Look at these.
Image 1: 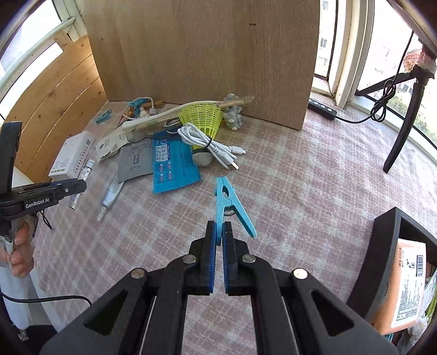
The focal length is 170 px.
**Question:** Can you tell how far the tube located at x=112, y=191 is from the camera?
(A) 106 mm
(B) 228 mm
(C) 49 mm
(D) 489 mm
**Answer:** B

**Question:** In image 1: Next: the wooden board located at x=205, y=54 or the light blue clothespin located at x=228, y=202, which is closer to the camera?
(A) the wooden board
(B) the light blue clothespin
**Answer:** B

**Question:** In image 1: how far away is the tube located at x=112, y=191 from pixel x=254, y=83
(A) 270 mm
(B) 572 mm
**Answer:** A

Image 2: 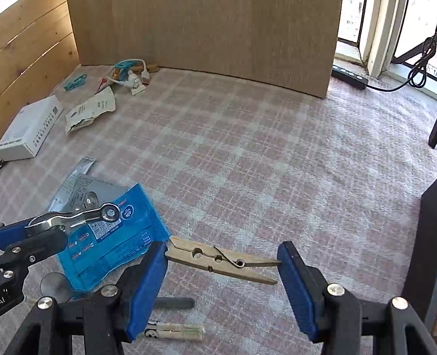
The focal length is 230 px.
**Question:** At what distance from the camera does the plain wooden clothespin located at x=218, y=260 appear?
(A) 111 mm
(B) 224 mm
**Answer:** A

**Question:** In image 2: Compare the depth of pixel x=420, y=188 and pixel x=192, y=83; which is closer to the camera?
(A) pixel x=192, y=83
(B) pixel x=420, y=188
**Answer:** B

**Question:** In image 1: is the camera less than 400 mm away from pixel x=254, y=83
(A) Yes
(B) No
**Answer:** A

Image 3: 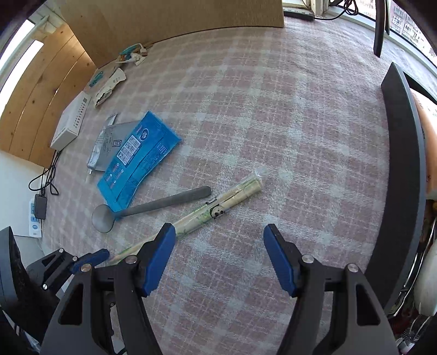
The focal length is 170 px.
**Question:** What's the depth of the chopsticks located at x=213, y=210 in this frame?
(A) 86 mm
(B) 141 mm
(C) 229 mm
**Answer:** B

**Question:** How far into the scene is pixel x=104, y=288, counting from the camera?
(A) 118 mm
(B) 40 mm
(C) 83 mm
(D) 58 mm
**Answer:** D

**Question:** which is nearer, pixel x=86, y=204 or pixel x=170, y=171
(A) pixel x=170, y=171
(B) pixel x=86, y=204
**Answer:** A

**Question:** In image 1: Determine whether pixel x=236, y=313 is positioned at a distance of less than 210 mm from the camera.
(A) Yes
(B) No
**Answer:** A

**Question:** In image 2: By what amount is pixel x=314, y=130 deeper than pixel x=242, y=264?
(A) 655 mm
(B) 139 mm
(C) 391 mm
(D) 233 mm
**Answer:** B

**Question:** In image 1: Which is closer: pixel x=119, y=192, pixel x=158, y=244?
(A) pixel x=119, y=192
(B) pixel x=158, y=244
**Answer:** B

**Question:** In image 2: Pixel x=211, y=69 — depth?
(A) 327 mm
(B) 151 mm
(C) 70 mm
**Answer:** A

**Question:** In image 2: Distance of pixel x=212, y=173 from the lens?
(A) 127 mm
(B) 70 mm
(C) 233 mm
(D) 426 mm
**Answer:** C

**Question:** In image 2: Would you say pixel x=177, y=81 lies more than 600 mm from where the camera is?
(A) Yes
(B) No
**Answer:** B

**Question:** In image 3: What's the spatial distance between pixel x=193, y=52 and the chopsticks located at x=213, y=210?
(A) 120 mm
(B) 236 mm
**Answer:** B

